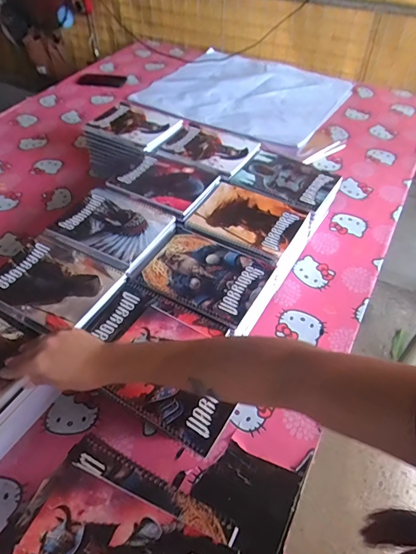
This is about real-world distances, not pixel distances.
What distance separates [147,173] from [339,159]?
56.9 centimetres

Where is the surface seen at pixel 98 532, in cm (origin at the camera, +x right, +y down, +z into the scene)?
(-10.9, 25.3, 38.9)

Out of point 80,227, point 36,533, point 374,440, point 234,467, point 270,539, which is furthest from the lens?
point 80,227

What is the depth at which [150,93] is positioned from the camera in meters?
1.342

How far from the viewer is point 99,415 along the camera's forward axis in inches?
24.14

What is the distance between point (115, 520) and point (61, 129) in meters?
1.160

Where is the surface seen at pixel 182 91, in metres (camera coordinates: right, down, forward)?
(-0.089, -0.641, 1.354)

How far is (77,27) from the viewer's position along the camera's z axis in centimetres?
193.5

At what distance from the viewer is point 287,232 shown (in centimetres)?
74.6

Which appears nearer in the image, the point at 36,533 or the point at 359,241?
the point at 36,533

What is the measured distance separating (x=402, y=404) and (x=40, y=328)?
508 mm

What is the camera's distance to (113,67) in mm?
1557

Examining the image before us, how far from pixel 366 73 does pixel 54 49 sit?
1.524m

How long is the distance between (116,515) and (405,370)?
0.313 meters

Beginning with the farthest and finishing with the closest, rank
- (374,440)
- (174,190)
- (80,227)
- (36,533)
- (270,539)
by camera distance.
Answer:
1. (174,190)
2. (80,227)
3. (270,539)
4. (36,533)
5. (374,440)

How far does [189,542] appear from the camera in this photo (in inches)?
15.10

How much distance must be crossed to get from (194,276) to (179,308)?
2.76 inches

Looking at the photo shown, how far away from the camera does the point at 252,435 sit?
1.942ft

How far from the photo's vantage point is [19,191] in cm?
100.9

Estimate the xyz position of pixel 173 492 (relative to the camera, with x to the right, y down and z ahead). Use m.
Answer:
(-0.037, 0.232, 0.421)

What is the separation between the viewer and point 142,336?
58.8 centimetres

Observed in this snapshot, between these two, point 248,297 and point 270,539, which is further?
point 248,297
